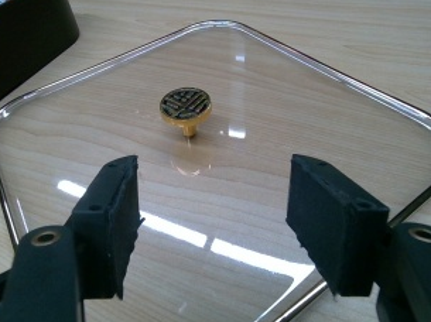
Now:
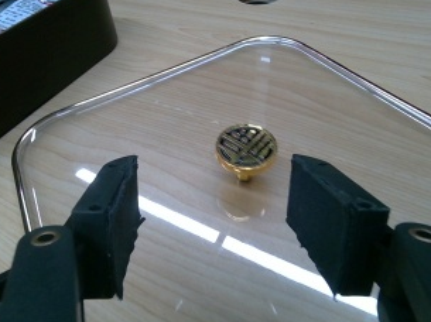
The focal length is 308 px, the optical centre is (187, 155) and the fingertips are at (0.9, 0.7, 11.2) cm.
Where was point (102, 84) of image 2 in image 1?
[65, 70]
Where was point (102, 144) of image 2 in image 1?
[66, 120]
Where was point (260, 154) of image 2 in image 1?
[196, 109]
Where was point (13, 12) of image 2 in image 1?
out of view
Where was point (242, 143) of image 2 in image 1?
[182, 102]
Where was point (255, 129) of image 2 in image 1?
[193, 90]
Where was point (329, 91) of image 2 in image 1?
[266, 62]
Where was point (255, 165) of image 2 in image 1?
[191, 117]
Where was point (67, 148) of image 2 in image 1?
[34, 125]
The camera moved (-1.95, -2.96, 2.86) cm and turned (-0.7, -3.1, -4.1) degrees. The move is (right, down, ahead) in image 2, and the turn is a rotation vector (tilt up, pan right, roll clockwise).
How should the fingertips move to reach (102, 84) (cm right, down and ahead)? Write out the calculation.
Match in image 1: (65, 70)
Lens distortion: small
Without the rotation = (65, 70) rotated by (0.7, 3.1, 4.1) degrees = (90, 60)
Disparity in y = 60 - 84 = -24 px
Pixels from centre = 60 - 155 = -95 px
Depth = (focal length * move down - pixels from centre * move ahead) / disparity = (308 * (-2.96) - (-95) * 2.86) / (-24) = (-911.68 - (-271.7)) / (-24) = -639.98 / (-24) = 26.7 cm
Right of the camera = (x - centre x) * depth / focal length = (102 - 187) * 26.7 / 308 = -7.4 cm
Down from the camera = (y - centre y) * depth / focal length = (84 - 155) * 26.7 / 308 = -6.2 cm
From the fingertips = (right, down, depth) - fingertips = (-7.4, -6.2, 26.7) - (0.9, 0.7, 11.2) = (-8.3, -6.9, 15.5) cm
If I closed now, would that point be between the fingertips? no
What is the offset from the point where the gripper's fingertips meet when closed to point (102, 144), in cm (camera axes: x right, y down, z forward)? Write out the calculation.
Match in image 1: (66, 120)
Lens distortion: small
Without the rotation = (66, 120) rotated by (0.7, 3.1, 4.1) degrees = (88, 109)
Disparity in y = 109 - 144 = -35 px
Pixels from centre = 109 - 155 = -46 px
Depth = (focal length * move down - pixels from centre * move ahead) / disparity = (308 * (-2.96) - (-46) * 2.86) / (-35) = (-911.68 - (-131.56)) / (-35) = -780.12 / (-35) = 22.3 cm
Right of the camera = (x - centre x) * depth / focal length = (102 - 187) * 22.3 / 308 = -6.2 cm
Down from the camera = (y - centre y) * depth / focal length = (144 - 155) * 22.3 / 308 = -0.8 cm
From the fingertips = (right, down, depth) - fingertips = (-6.2, -0.8, 22.3) - (0.9, 0.7, 11.2) = (-7.1, -1.5, 11.1) cm
If I closed now, would that point be between the fingertips? no
